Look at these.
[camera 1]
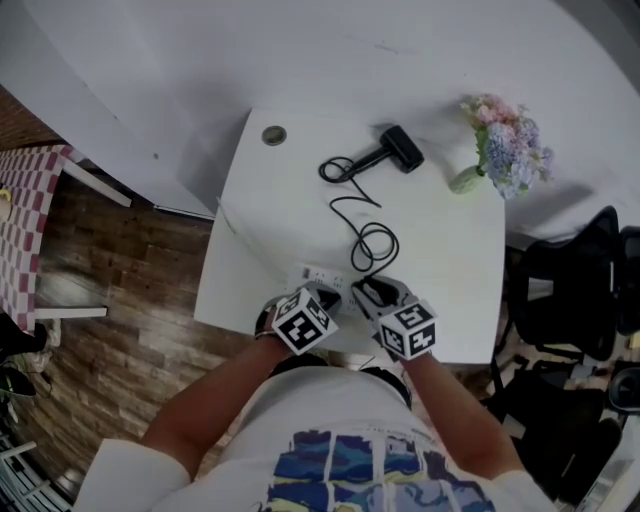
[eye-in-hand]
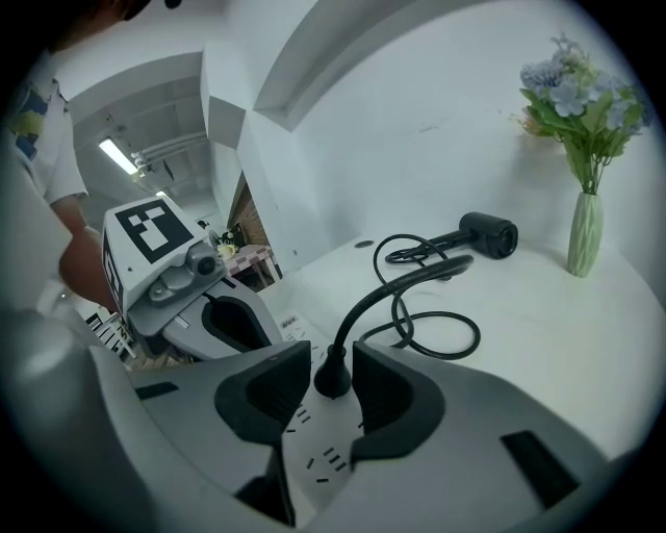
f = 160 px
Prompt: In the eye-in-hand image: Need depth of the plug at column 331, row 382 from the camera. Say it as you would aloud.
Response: One hundred millimetres.

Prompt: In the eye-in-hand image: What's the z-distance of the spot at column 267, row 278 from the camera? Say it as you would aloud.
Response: Two thousand six hundred fifty-seven millimetres.

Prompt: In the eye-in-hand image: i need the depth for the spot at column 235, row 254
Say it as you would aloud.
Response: One thousand five hundred twenty-four millimetres.

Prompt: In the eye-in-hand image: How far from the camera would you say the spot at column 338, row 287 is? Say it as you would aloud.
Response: Three hundred twenty-two millimetres.

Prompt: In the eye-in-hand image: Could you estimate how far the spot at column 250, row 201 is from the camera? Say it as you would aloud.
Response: One thousand seven hundred twenty-two millimetres.

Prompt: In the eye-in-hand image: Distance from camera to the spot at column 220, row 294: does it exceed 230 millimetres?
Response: No.

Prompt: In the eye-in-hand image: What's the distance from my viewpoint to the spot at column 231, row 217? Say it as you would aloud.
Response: Two thousand nine hundred twenty-two millimetres.

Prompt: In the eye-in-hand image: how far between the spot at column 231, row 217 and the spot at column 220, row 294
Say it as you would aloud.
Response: Three thousand six hundred nineteen millimetres.

